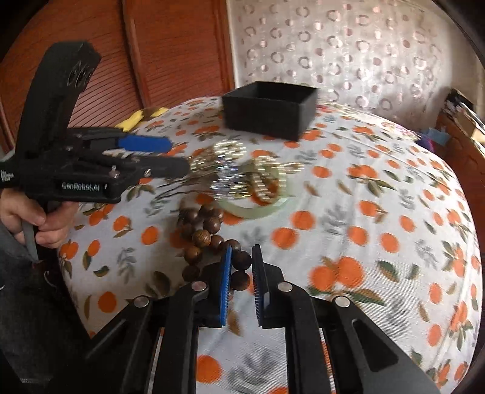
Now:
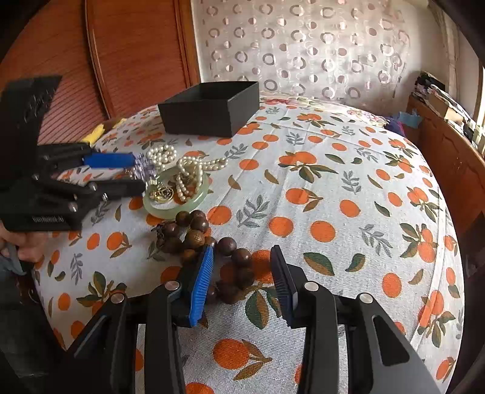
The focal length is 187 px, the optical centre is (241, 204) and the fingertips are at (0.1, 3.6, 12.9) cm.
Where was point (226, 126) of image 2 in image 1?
[294, 130]
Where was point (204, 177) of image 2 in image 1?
[286, 179]
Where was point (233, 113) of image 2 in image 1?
[301, 117]
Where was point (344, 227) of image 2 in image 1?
[404, 240]
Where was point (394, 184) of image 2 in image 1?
[437, 204]
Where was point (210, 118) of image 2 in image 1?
[277, 119]
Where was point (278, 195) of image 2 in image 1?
[352, 206]
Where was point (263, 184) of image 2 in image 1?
[338, 193]
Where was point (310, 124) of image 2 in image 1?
[366, 138]
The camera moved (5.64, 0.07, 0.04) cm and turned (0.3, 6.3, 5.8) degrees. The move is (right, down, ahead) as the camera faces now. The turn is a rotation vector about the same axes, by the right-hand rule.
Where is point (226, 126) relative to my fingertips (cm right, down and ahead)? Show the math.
Match in image 1: (294, 130)
Lens distortion: too large to triangulate
Estimated depth ≈ 23.5 cm
Right of the camera ≈ -2.0 cm
Down from the camera ≈ -10.5 cm
From the fingertips = (right, down, depth) − fingertips = (-2.0, -10.5, 23.5) − (0.1, 3.6, 12.9) = (-2.1, -14.1, 10.6) cm
Is that point where the fingertips would close? no
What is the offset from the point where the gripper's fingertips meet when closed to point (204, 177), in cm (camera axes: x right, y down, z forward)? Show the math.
Match in image 1: (286, 179)
Lens distortion: small
Without the rotation = (286, 179) rotated by (-0.3, -6.3, -5.8) degrees = (262, 177)
Shift in x = 262 − 204 = 58 px
Pixels from centre = 262 − 241 = 21 px
Depth = (focal length × move right − pixels from centre × move ahead) / shift = (187 × 5.64 − 21 × 0.04) / 58 = (1054.68 − 0.84) / 58 = 1053.84 / 58 = 18.2 cm
Right of the camera = (x − centre x) × depth / focal length = (204 − 241) × 18.2 / 187 = -3.6 cm
Down from the camera = (y − centre y) × depth / focal length = (177 − 204) × 18.2 / 187 = -2.6 cm
From the fingertips = (right, down, depth) − fingertips = (-3.6, -2.6, 18.2) − (0.1, 3.6, 12.9) = (-3.7, -6.2, 5.3) cm
Is that point where the fingertips would close? no
